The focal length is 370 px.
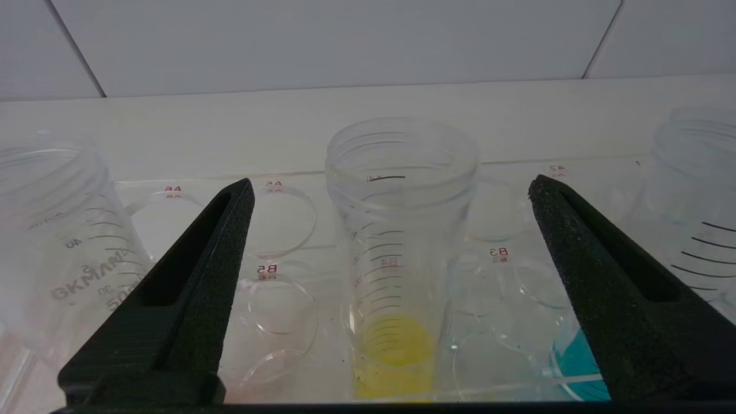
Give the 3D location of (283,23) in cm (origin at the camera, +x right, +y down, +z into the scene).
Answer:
(-8.7, -19.3, 39.3)

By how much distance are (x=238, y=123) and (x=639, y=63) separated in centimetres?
47.6

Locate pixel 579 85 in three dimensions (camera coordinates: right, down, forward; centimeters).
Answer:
(26.2, -14.4, 44.7)

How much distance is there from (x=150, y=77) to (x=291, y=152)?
0.20 meters

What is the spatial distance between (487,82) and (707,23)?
9.27 inches

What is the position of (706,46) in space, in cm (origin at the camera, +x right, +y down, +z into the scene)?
(39.4, -18.1, 42.4)

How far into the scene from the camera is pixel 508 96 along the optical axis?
0.43m

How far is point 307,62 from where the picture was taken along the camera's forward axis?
42.5 cm

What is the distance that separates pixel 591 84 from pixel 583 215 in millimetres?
437

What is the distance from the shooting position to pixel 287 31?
1.313ft

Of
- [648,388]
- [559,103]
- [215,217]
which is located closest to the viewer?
[648,388]

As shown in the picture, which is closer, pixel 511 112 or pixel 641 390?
pixel 641 390

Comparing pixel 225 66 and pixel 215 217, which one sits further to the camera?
pixel 225 66

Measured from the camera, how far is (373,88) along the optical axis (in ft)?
1.47

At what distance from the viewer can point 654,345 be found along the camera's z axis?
70mm

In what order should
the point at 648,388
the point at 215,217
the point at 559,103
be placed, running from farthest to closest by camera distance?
the point at 559,103
the point at 215,217
the point at 648,388

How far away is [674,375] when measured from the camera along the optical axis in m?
0.07

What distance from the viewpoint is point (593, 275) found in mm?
90

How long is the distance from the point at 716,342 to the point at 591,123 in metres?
0.40

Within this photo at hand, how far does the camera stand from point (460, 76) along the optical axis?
1.461ft

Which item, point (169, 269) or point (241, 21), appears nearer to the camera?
point (169, 269)

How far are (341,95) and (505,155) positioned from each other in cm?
19.9

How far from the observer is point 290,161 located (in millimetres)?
369
